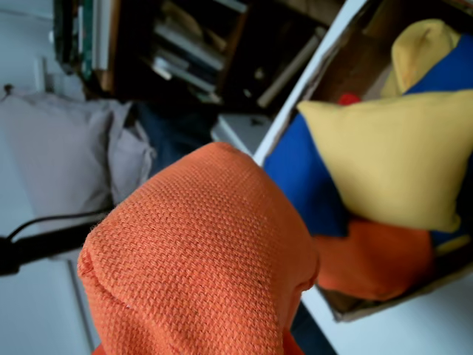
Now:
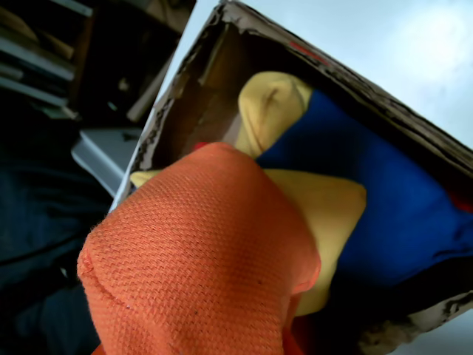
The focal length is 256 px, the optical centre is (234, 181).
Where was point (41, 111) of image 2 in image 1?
[196, 96]
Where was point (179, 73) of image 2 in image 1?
[348, 26]
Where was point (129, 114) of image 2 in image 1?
[259, 100]
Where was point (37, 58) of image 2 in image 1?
[199, 51]
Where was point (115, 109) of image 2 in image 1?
[249, 95]
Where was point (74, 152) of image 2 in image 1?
[213, 132]
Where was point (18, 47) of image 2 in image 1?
[188, 42]
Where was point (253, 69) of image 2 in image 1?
[408, 22]
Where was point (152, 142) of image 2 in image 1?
[312, 85]
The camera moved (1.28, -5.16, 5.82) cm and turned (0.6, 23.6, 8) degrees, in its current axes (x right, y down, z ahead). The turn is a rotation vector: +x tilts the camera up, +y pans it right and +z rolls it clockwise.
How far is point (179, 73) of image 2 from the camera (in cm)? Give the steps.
In image 1: (348, 26)
Lens distortion: small
Corrected for the turn = (348, 26) rotated by (-0.6, -23.6, -8) degrees = (216, 34)
Shift in y = 34 - 73 = -39 px
Pixels from centre = 34 - 181 = -147 px
Depth = (focal length * move down - pixels from centre * move ahead) / shift = (256 * (-5.16) - (-147) * 5.82) / (-39) = (-1320.96 - (-855.54)) / (-39) = -465.42 / (-39) = 11.9 cm
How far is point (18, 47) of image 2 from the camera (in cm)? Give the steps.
In image 1: (188, 42)
Lens distortion: too large to triangulate
Depth: about 56.8 cm
